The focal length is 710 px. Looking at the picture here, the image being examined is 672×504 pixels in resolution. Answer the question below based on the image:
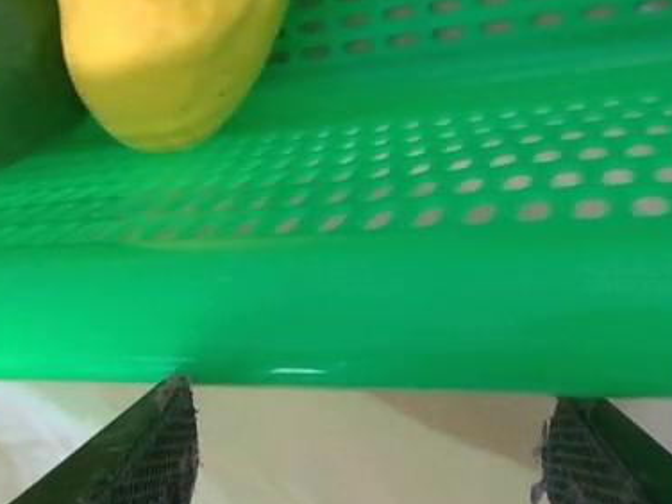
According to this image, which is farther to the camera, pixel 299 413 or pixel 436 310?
pixel 299 413

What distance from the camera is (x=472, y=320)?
0.09 meters

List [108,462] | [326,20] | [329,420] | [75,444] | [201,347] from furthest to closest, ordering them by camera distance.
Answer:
[75,444] > [329,420] > [326,20] > [201,347] > [108,462]

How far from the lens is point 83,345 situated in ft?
0.36

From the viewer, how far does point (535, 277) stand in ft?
0.28

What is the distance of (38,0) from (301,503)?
6.09 inches

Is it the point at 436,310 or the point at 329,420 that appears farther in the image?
the point at 329,420

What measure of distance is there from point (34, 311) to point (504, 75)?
0.11 metres

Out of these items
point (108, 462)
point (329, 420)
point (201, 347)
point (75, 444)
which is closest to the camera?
point (108, 462)

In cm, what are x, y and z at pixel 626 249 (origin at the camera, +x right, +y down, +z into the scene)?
(3.4, 0.0, 8.1)

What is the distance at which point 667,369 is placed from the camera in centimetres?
8.1

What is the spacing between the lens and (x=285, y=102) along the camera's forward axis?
0.17 metres

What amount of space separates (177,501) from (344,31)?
0.11 m

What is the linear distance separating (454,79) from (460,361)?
9.2 centimetres

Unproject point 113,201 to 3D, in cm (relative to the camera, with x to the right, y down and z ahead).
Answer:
(-4.3, -1.0, 14.0)

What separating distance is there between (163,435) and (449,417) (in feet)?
0.38

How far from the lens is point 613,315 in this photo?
8.2 centimetres

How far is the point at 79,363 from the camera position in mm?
111

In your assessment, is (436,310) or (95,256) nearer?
(436,310)

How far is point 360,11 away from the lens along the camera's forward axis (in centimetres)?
16.7

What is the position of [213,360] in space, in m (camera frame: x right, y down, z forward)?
(-0.017, 0.015, 0.102)

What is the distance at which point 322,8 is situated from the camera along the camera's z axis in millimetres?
169

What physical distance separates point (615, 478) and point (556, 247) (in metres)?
0.03
